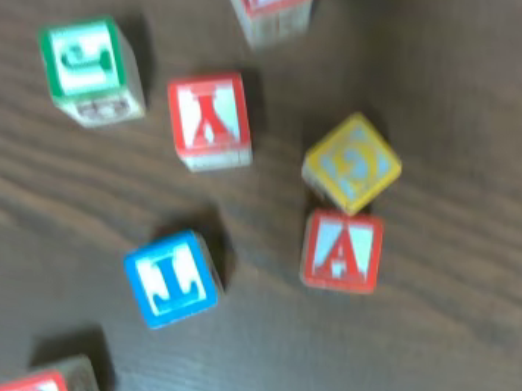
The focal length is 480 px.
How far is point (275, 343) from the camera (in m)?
0.224
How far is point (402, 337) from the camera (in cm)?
22.9
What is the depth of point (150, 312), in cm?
19.0
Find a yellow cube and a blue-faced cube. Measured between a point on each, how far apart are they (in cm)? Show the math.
Yellow cube: pixel (353, 163), depth ~ 19.7 cm
Blue-faced cube: pixel (171, 268), depth ~ 19.1 cm
Gap across the image ~ 8.5 cm
Depth gap = 19.7 - 19.1 = 0.6 cm
Distance = sqrt(gap across the image**2 + depth gap**2) = sqrt(8.5**2 + 0.6**2) = 8.5 cm
